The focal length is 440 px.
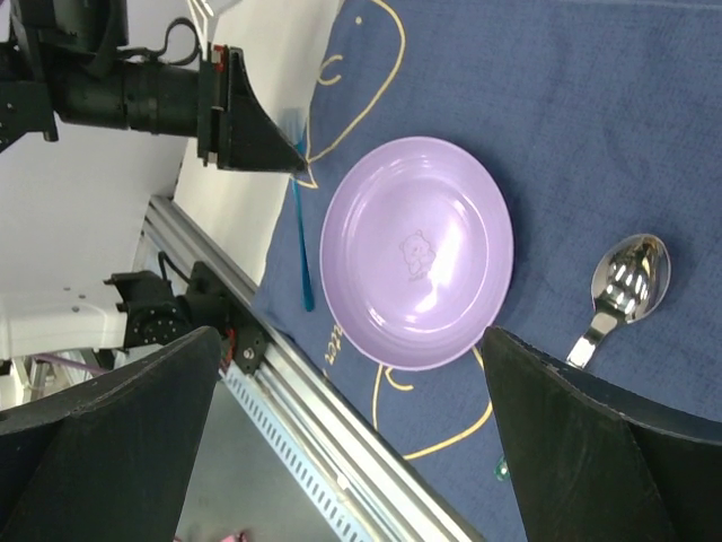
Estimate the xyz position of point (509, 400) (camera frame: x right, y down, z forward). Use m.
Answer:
(0.042, 0.035, 0.124)

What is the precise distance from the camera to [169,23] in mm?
649

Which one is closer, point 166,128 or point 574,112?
point 574,112

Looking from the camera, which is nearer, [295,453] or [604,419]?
[604,419]

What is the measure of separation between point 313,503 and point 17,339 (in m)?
0.35

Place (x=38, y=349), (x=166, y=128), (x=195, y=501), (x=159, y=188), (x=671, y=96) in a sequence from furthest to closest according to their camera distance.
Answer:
(x=159, y=188)
(x=195, y=501)
(x=38, y=349)
(x=166, y=128)
(x=671, y=96)

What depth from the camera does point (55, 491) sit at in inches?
2.69

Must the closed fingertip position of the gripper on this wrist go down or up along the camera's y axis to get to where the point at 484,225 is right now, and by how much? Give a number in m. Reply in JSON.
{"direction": "up", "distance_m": 0.059}

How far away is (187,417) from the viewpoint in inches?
4.74

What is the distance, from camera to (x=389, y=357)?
39.5 cm

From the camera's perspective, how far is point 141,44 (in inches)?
25.31

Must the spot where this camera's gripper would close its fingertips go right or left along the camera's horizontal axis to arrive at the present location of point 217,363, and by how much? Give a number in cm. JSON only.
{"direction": "left", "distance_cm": 4.4}

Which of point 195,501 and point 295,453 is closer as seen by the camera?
point 295,453

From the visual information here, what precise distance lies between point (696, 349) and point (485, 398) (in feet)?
0.49

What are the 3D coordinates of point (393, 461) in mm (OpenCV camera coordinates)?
(31, 180, 426)

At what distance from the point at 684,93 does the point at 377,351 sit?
0.29 m

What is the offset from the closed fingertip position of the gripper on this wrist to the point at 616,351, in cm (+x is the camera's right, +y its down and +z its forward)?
(17.5, 3.1, 14.5)

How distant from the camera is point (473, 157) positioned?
33.8 centimetres

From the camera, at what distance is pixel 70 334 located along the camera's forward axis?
446 millimetres

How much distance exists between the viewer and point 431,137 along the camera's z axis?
15.31 inches

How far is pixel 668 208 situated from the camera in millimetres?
274

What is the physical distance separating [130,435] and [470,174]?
1.011 feet

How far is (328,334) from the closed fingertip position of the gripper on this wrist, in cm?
33.5

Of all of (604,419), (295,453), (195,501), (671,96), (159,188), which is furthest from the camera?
(159,188)

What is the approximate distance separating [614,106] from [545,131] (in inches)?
1.81

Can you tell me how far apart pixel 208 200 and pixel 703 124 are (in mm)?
583

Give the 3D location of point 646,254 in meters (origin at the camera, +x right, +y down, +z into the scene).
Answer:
(0.173, -0.012, 0.264)
